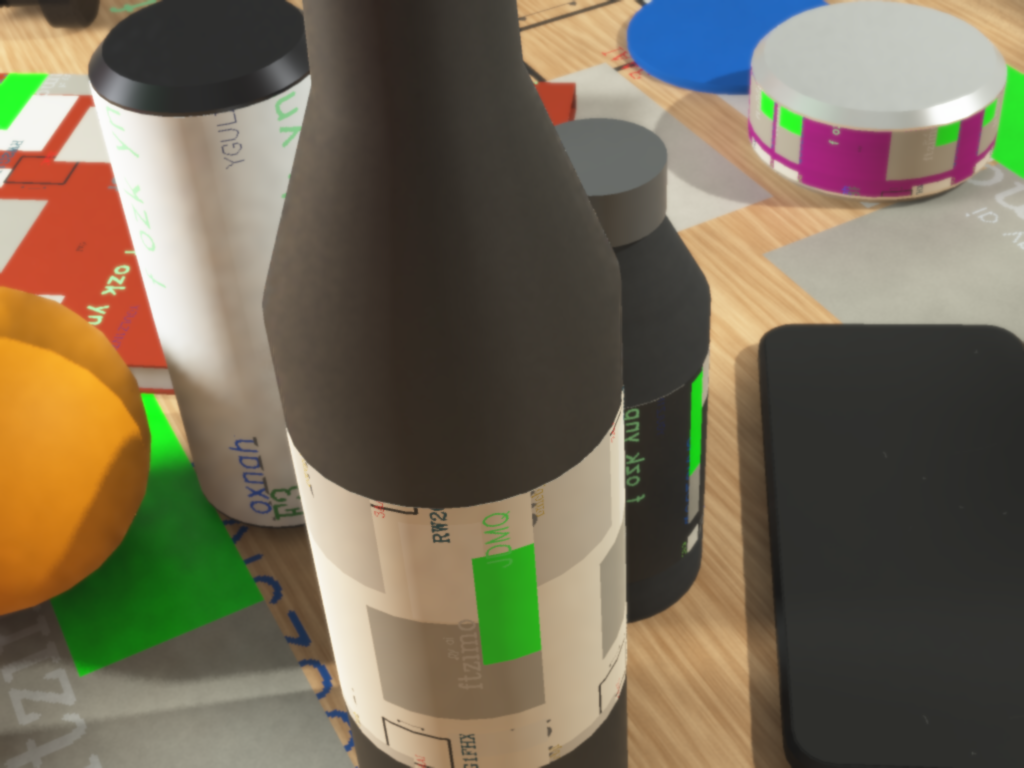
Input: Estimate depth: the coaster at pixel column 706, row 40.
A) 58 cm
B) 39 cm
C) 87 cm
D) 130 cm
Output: A)
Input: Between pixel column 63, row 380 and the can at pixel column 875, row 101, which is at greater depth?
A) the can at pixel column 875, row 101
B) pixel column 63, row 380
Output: A)
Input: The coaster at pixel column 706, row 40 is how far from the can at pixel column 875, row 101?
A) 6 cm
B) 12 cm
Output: B)
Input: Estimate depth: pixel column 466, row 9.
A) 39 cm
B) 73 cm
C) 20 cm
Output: C)
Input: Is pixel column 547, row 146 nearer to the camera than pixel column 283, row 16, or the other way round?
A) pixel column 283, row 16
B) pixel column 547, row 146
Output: B)
